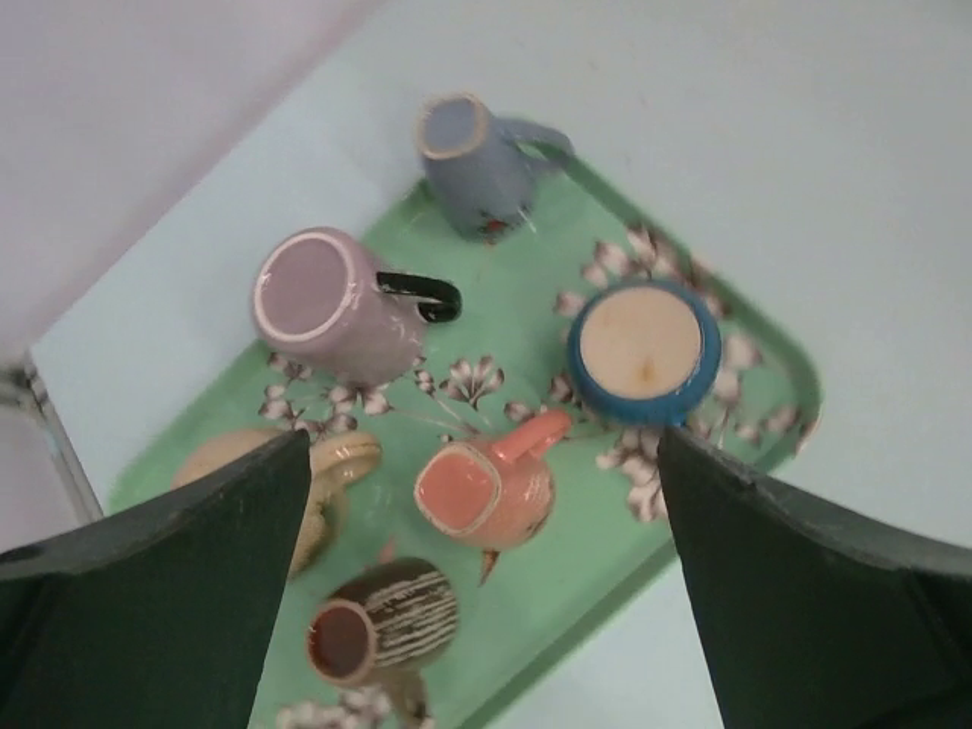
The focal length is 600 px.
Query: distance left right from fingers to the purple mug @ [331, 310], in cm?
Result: About 9.0 centimetres to the left.
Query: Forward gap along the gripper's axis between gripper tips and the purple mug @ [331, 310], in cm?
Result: 16.5 centimetres in the pointing direction.
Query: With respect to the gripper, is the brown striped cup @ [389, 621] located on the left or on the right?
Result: Hmm, left.
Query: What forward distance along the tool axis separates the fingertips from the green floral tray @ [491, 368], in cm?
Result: Roughly 17.4 centimetres ahead of the tips.
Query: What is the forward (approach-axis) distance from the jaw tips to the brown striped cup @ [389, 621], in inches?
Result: 0.5 inches ahead.
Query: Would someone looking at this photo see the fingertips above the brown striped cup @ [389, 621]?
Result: Yes.
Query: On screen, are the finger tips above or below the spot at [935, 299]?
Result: The finger tips appear below the spot at [935, 299] in the image.
